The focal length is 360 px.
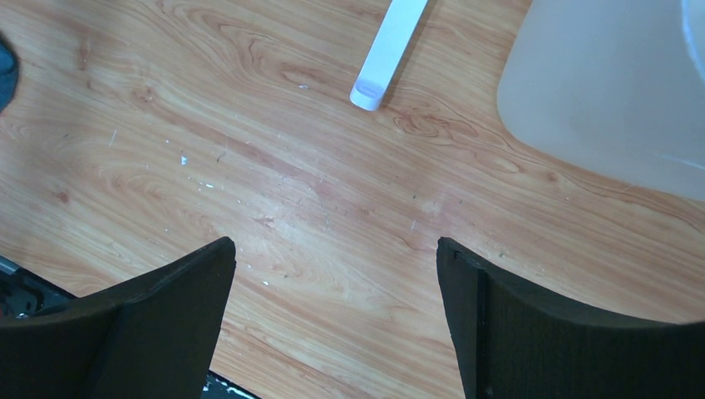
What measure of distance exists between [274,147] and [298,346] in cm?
22.5

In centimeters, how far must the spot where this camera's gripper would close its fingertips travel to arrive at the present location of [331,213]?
23.0

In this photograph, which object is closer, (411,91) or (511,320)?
(511,320)

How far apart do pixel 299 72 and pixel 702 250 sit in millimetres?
414

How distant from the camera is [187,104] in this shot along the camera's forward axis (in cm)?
39.0

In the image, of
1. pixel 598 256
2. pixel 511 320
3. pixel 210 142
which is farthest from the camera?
pixel 210 142

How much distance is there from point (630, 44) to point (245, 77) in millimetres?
339

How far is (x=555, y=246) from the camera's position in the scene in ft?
1.13

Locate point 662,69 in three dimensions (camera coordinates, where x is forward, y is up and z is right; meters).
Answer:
(0.097, 0.035, 0.086)

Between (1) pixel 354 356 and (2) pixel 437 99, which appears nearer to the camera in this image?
(2) pixel 437 99

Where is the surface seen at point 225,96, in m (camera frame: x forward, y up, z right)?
(0.381, 0.108, -0.132)

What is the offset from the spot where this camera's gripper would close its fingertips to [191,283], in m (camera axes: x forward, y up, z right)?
(-0.042, -0.006, -0.041)

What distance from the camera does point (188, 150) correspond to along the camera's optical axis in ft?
1.30

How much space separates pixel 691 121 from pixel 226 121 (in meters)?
0.37

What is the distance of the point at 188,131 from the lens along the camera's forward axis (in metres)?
0.39

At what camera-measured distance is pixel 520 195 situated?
34.4cm

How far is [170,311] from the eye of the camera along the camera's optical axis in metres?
0.09

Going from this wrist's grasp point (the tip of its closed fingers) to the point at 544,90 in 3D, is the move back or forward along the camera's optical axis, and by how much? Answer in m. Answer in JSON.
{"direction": "forward", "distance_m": 0.051}

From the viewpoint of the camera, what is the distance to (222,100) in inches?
15.07

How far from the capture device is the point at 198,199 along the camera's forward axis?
40.3 cm

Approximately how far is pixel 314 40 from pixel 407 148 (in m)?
0.14

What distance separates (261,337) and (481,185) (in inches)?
11.65

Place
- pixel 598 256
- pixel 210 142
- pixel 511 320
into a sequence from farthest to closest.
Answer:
pixel 210 142, pixel 598 256, pixel 511 320

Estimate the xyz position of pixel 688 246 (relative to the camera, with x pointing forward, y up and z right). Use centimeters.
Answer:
(32.5, -4.5, 31.2)

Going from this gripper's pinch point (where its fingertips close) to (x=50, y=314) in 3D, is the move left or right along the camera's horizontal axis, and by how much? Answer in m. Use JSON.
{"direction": "left", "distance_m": 0.054}

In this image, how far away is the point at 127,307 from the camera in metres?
0.08
